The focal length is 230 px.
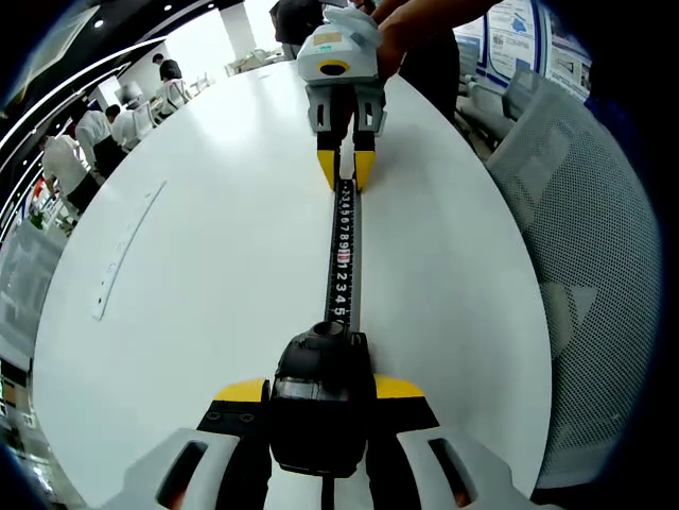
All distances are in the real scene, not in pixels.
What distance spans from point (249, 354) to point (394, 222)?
0.180m

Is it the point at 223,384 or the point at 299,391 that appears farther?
the point at 223,384

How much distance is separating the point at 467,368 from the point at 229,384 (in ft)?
0.636

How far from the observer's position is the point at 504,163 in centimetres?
23.0

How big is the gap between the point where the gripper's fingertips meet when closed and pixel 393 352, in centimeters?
6.1

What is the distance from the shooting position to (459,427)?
11.6 centimetres

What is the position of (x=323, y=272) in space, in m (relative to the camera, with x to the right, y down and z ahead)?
(-0.004, 0.004, 0.199)

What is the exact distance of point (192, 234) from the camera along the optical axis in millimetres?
259

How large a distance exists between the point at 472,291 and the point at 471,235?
0.062m

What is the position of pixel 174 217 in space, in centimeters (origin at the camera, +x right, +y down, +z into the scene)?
(-24.1, -8.0, 29.1)

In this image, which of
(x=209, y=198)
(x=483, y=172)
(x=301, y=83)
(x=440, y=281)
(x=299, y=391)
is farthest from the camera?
(x=301, y=83)

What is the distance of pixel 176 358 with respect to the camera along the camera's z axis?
7.02 inches

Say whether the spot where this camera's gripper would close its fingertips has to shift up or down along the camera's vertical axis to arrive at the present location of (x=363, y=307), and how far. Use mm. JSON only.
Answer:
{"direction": "up", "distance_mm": 27}

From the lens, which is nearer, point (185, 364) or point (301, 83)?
point (185, 364)

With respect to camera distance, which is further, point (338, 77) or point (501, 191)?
point (501, 191)

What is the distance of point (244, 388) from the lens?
0.092 meters

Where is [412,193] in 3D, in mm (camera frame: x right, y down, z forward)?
(94, -82, 228)

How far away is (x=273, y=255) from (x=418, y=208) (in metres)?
0.157

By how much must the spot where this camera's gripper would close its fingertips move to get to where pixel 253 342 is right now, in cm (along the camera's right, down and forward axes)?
(-6.7, 0.4, 6.2)

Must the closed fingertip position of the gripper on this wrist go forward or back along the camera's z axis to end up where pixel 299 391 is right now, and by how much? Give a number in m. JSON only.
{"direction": "back", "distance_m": 0.038}

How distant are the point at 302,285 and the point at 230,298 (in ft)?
0.239

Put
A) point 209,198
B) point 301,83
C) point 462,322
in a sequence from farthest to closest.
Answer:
point 301,83
point 209,198
point 462,322

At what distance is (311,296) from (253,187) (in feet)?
0.602

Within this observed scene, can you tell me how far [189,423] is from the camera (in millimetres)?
144

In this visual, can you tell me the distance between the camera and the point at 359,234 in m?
0.212

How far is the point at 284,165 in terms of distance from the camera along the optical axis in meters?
0.294

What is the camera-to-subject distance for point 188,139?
0.491 metres
